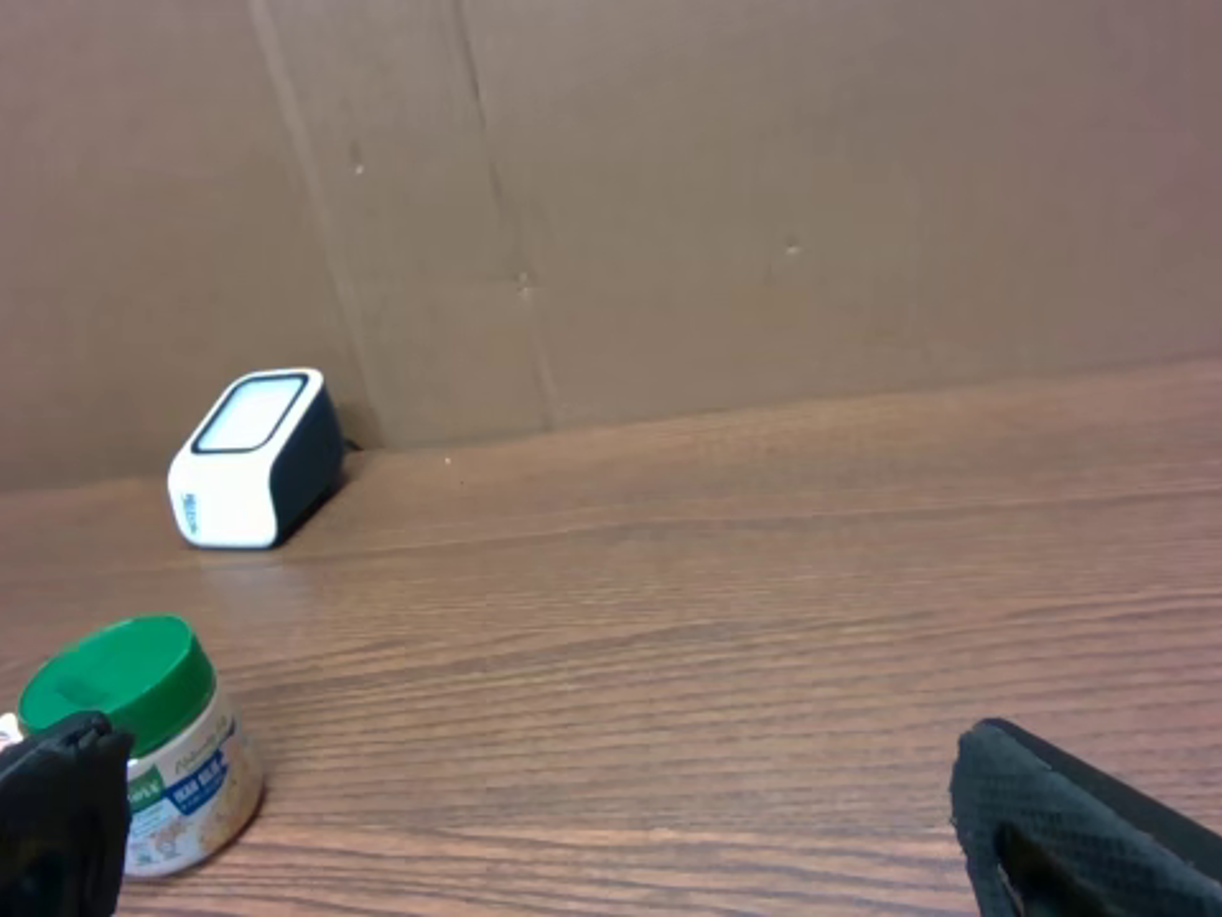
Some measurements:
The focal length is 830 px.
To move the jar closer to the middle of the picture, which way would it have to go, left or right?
right
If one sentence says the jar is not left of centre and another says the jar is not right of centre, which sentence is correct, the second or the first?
the second
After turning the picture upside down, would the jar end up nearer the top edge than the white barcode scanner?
yes
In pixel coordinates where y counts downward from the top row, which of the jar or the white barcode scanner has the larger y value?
the jar
